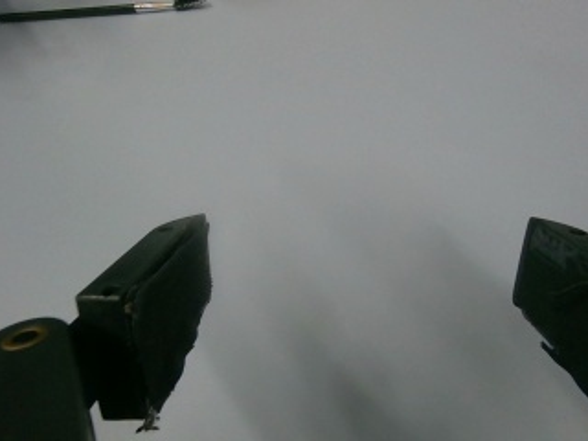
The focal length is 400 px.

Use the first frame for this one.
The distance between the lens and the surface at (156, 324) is 7.2 centimeters.
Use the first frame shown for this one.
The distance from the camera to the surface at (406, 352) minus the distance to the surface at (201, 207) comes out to -5.4 centimeters.
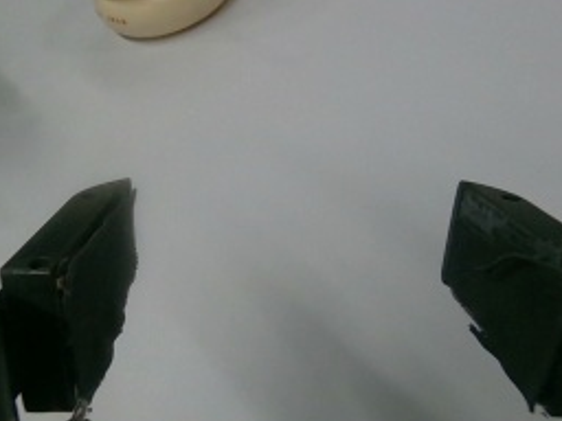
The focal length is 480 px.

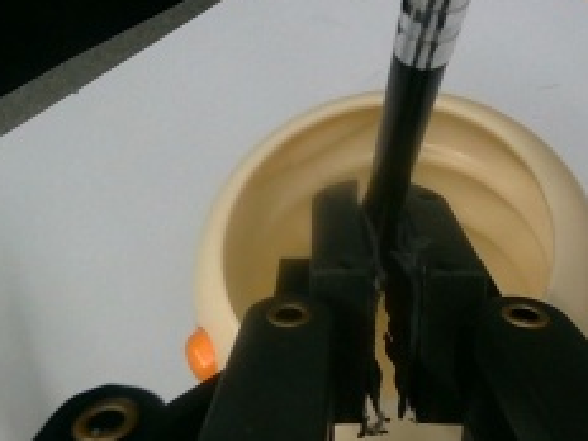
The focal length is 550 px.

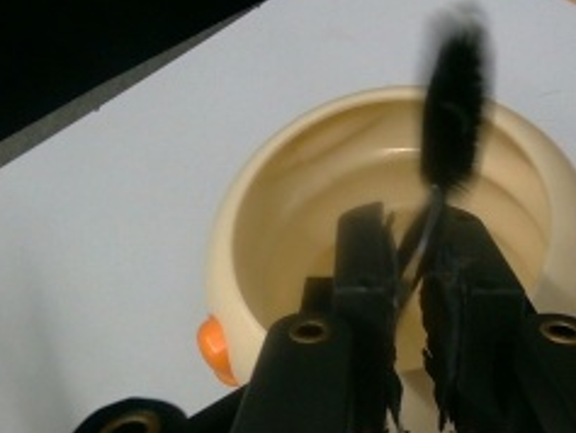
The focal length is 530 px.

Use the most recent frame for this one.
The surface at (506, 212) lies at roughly 16.2 centimeters from the camera.
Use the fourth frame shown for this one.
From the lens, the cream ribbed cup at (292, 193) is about 16.8 centimeters away.
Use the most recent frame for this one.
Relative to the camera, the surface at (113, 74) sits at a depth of 122.2 centimeters.
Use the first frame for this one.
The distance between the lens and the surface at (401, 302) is 16.6 centimeters.
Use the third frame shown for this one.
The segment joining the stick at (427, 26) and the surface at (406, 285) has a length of 3.7 centimeters.
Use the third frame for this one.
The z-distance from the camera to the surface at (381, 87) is 28.3 centimeters.
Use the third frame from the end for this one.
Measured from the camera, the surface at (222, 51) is 29.0 centimeters away.
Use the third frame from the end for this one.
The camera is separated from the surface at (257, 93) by 26.1 centimeters.
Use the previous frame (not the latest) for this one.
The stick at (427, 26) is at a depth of 7.0 centimeters.
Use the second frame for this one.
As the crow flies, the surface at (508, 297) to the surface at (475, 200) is 1.9 centimeters.
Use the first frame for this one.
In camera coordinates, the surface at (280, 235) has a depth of 19.2 centimeters.
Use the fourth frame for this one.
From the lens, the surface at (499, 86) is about 26.2 centimeters away.
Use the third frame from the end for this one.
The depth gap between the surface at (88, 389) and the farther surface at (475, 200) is 2.0 centimeters.
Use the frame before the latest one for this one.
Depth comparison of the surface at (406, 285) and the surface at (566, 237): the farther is the surface at (566, 237).
